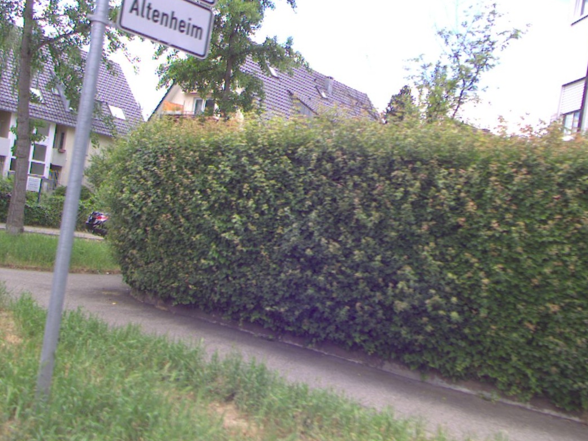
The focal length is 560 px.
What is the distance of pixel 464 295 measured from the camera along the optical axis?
5410mm

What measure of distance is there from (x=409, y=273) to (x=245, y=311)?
2.58 metres

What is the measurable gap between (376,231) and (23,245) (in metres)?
8.56

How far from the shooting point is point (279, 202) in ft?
21.6

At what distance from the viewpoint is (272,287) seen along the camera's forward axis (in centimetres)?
660

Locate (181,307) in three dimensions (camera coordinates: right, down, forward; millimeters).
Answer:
(-1579, 1184, 7914)

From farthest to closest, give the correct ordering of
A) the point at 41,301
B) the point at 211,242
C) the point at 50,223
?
the point at 50,223
the point at 41,301
the point at 211,242

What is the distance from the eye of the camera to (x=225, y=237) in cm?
674

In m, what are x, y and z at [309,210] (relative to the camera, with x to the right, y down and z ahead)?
(0.18, -0.10, 6.31)

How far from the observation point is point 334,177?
6325 millimetres

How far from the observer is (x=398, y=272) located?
5.71 meters

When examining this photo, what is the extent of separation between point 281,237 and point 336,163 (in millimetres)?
1049

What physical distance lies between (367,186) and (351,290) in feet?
3.64

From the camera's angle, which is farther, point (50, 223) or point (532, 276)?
point (50, 223)

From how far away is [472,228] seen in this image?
5.38 metres

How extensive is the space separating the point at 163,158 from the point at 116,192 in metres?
1.22

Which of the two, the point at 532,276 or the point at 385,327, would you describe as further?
the point at 385,327

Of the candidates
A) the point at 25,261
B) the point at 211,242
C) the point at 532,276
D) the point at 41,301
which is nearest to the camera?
the point at 532,276

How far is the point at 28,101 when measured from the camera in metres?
12.8

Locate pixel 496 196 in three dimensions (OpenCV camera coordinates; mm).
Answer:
(1952, -224, 5304)

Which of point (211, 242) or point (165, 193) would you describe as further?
point (165, 193)

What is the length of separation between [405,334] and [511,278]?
119 centimetres

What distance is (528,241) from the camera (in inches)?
199
